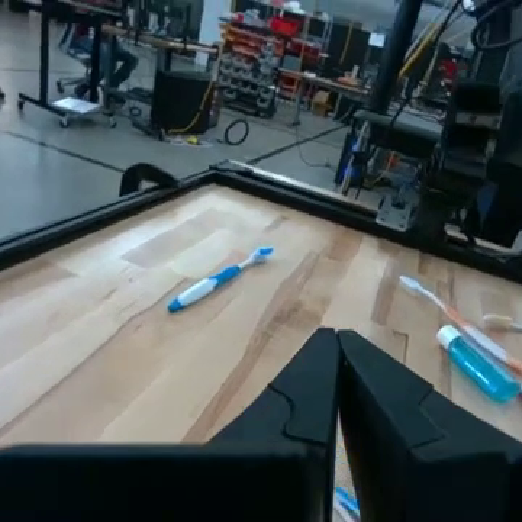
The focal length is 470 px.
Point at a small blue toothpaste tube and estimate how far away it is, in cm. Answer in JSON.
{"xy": [490, 377], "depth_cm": 34.1}
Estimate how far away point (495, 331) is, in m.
0.411
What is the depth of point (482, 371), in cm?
34.6
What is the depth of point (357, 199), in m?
0.589
